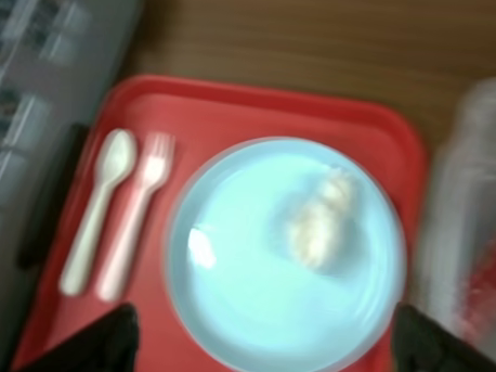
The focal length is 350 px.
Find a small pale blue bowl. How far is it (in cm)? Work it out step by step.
Location: (284, 320)
Endpoints: (167, 260), (404, 260)
Size in pixels = 404 - 167 = 237 px
True size ≈ 18.7 cm
Distance = focal length · true size / size in pixels = 350 · 18.7 / 237 = 27.6 cm
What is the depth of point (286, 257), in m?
0.289
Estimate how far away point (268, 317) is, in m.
0.280
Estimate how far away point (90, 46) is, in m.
0.335
